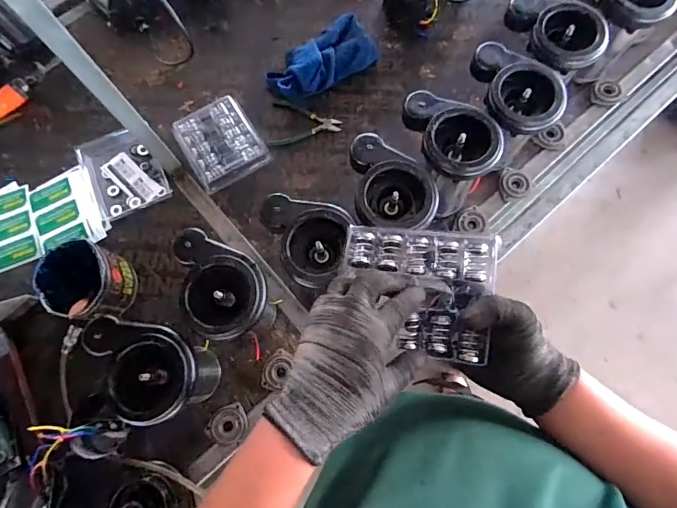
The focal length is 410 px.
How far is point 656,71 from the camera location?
845 millimetres

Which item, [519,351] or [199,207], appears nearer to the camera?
[519,351]

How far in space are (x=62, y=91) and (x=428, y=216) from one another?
0.823 m

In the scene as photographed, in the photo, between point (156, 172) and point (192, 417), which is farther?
point (156, 172)

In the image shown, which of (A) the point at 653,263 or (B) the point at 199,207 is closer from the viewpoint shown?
(B) the point at 199,207

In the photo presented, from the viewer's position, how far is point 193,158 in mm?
813

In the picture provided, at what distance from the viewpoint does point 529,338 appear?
1.271ft

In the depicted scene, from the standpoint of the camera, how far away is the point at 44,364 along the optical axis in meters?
0.740

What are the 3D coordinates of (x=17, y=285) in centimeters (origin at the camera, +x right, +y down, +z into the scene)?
(-63.0, 6.3, 81.2)

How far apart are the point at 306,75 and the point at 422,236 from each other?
0.529 metres

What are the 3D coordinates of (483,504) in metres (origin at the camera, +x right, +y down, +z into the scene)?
(0.108, 0.186, 0.307)

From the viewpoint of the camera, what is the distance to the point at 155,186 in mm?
814

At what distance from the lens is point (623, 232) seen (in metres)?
1.652

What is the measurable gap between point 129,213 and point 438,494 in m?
0.733

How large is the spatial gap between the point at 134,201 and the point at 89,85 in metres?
0.280

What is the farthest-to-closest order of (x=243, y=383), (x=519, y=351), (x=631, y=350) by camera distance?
(x=631, y=350)
(x=243, y=383)
(x=519, y=351)

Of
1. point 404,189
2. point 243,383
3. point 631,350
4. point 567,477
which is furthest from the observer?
point 631,350

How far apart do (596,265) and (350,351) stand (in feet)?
5.160

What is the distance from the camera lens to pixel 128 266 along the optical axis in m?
0.757

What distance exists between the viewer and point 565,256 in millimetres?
1593

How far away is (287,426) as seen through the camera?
337 millimetres

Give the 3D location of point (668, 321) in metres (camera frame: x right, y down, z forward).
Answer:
(1.219, 0.249, 1.524)

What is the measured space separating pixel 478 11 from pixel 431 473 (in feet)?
3.199
